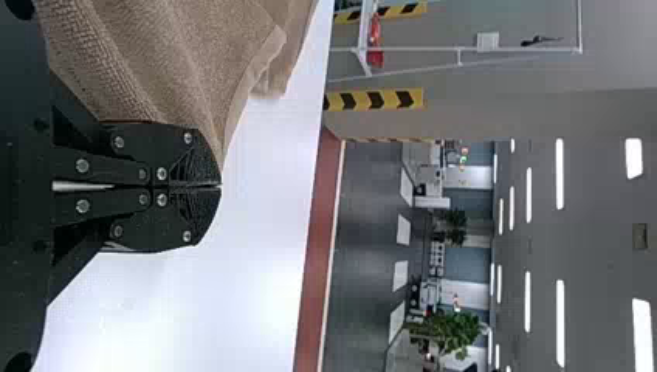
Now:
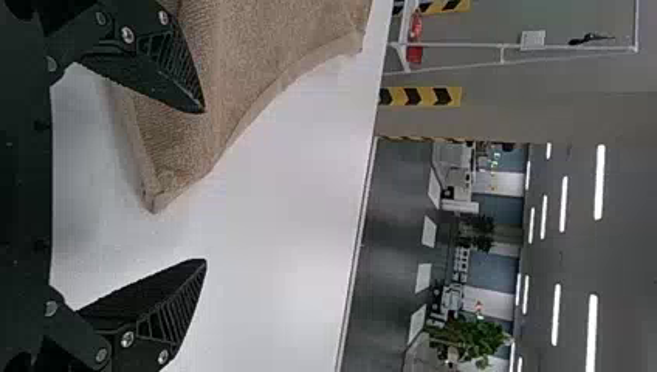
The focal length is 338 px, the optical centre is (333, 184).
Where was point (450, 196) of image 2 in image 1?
[422, 193]
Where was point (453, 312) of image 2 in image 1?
[431, 306]
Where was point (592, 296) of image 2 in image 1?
[559, 283]
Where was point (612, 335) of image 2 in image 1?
[578, 318]
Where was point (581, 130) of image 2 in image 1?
[538, 127]
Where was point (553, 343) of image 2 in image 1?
[527, 330]
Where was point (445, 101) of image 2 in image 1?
[408, 104]
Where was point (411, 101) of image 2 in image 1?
[374, 105]
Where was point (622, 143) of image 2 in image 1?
[575, 137]
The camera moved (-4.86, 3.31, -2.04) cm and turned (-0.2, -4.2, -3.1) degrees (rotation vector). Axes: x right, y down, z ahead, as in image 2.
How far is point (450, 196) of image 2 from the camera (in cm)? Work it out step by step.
In image 1: (422, 193)
Lens distortion: small
Without the rotation = (422, 193) rotated by (0.2, 4.2, 3.1) degrees = (448, 198)
Shift in x = 448 - 450 = -2 px, too small to triangulate
Estimated depth ~ 884.4 cm
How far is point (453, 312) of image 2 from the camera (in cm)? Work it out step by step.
In image 1: (431, 306)
Lens distortion: small
Without the rotation = (431, 306) rotated by (0.2, 4.2, 3.1) degrees = (451, 313)
Shift in x = 451 - 453 = -2 px, too small to triangulate
Estimated depth ~ 864.2 cm
